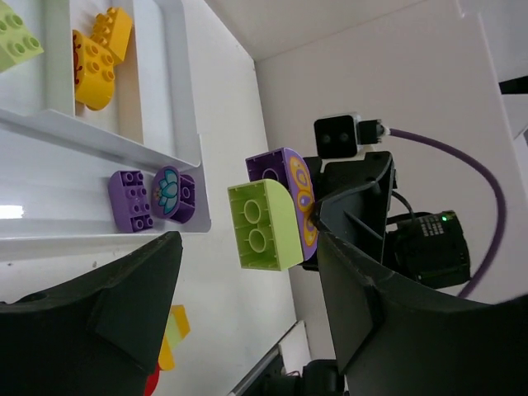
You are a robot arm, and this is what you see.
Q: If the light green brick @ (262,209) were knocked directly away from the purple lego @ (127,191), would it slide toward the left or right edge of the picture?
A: right
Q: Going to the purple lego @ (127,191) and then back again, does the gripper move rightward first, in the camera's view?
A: no
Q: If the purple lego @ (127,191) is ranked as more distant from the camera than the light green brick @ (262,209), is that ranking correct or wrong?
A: correct
